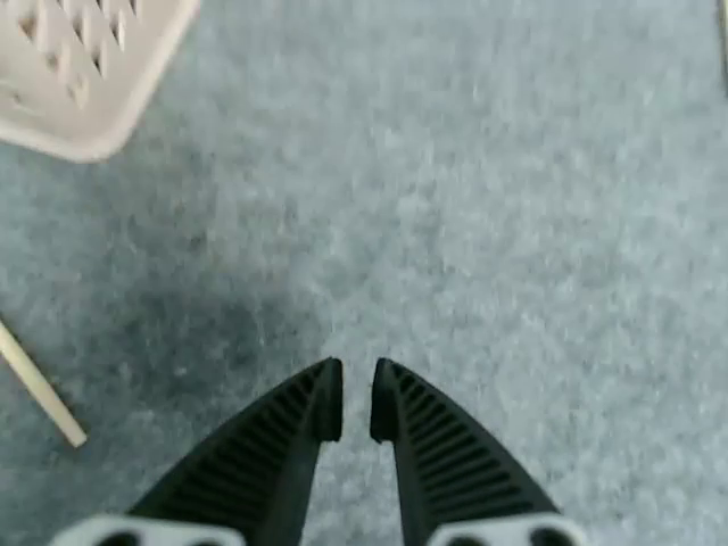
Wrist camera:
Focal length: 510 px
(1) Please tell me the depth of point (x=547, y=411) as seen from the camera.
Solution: 19.9 cm
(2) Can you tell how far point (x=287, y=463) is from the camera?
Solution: 9.3 cm
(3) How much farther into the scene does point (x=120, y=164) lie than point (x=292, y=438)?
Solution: 11.8 cm
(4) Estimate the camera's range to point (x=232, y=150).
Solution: 22.5 cm
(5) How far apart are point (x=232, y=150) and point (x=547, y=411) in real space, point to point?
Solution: 17.0 cm
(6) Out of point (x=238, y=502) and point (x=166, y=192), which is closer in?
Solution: point (x=238, y=502)
